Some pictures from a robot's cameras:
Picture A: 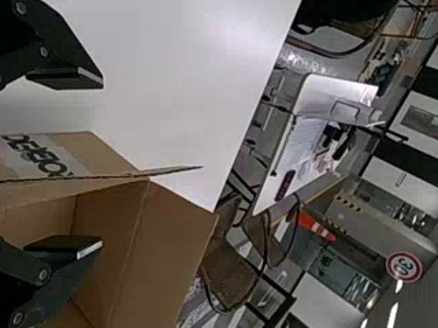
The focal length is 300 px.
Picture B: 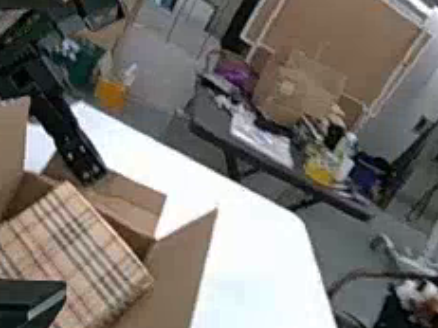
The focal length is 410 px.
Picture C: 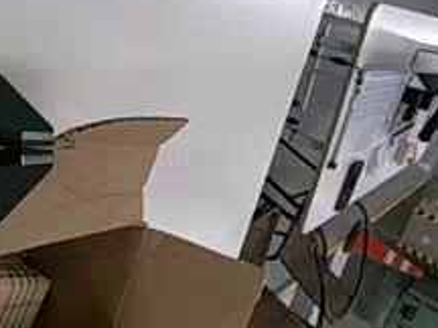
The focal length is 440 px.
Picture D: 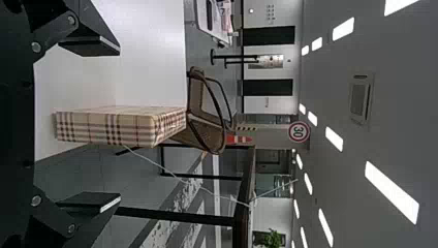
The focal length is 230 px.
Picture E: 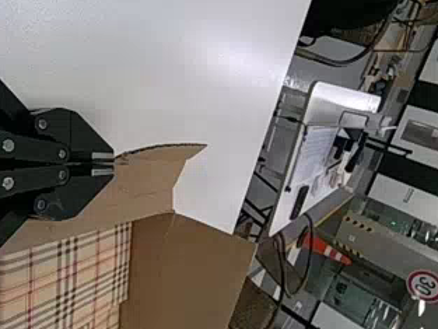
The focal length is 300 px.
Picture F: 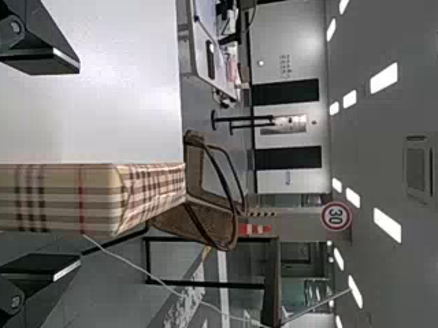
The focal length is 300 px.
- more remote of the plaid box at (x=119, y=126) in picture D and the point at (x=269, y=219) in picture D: The point at (x=269, y=219) in picture D
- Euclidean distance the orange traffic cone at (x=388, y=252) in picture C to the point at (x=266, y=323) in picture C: 3265 mm
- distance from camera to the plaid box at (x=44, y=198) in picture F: 124 mm
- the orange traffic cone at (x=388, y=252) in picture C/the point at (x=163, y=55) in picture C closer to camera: The point at (x=163, y=55) in picture C
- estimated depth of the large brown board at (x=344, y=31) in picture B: 3397 mm
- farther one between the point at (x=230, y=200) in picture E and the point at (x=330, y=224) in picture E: The point at (x=330, y=224) in picture E
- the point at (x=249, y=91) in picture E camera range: 450 mm
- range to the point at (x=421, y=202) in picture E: 8339 mm
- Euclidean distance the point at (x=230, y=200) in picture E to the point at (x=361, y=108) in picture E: 1256 mm
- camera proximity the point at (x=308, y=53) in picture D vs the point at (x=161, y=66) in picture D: The point at (x=161, y=66) in picture D
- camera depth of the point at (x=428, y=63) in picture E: 7742 mm
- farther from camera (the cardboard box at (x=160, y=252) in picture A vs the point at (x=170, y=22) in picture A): The point at (x=170, y=22) in picture A
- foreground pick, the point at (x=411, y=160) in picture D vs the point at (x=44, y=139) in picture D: The point at (x=44, y=139) in picture D
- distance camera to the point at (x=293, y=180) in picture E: 1083 mm
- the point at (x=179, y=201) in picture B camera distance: 728 mm
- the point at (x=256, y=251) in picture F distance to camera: 8699 mm
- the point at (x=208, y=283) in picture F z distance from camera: 1968 mm
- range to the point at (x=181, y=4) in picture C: 330 mm
